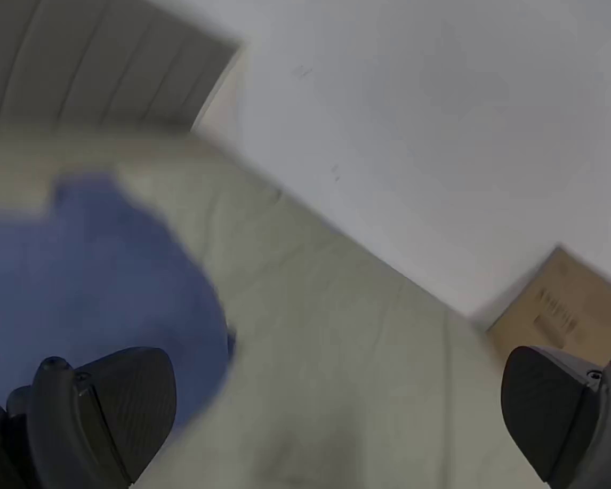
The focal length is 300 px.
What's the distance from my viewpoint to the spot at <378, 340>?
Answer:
The depth is 64.4 centimeters.
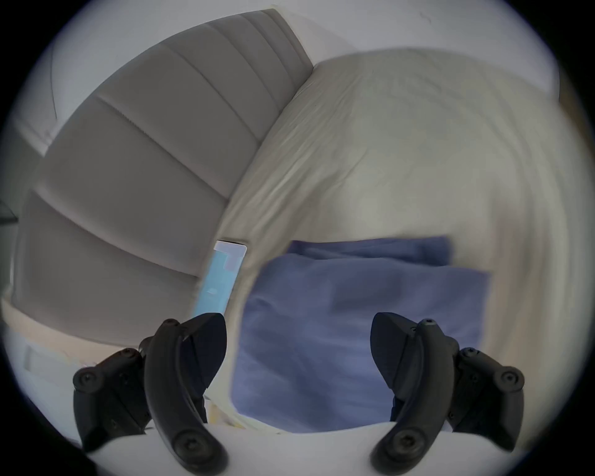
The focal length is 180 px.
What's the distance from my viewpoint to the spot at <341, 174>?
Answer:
The depth is 22.8 centimeters.
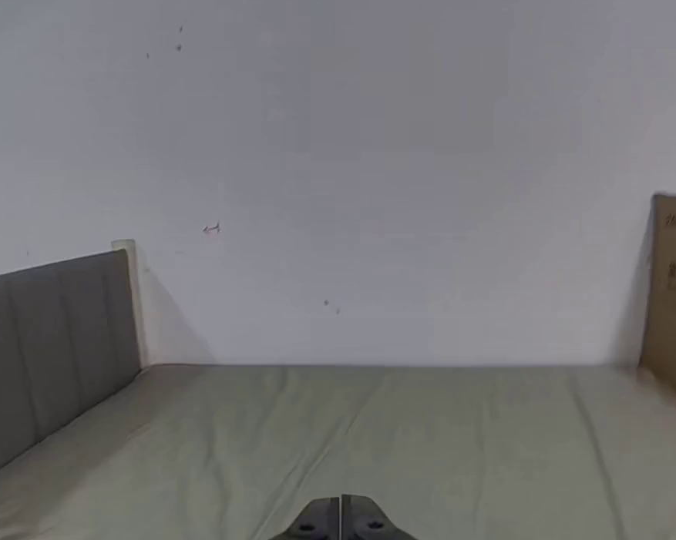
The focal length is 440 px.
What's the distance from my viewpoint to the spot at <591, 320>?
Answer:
The depth is 109.0 centimeters.
